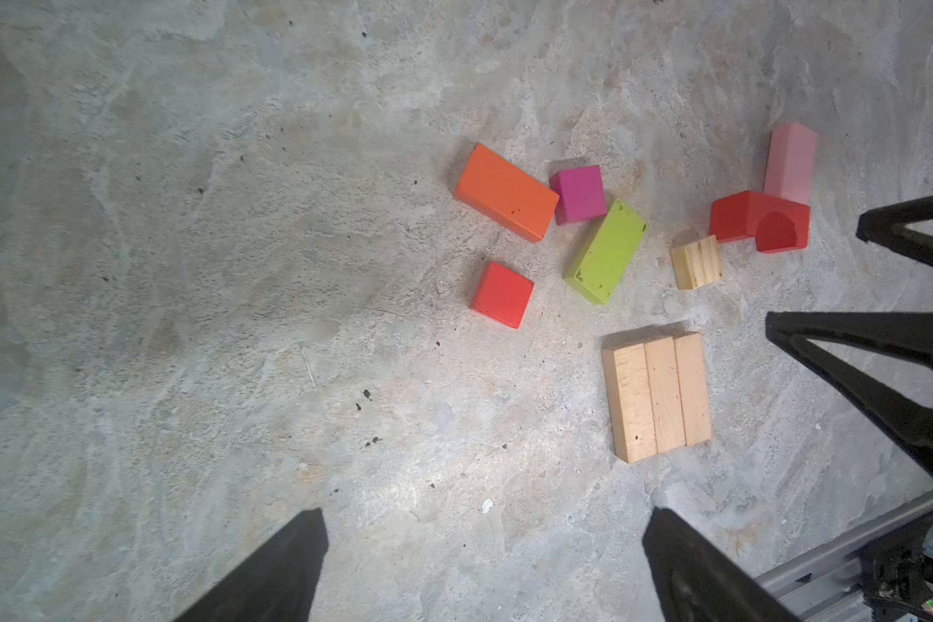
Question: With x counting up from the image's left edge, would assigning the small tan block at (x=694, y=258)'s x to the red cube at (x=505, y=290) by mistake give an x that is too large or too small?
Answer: too large

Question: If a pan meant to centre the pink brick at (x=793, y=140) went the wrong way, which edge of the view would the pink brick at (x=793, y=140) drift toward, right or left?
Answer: right

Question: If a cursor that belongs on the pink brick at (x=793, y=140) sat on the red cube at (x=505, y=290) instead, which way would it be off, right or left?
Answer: left

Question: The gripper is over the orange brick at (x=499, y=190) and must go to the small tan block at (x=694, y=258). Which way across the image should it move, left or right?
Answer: right

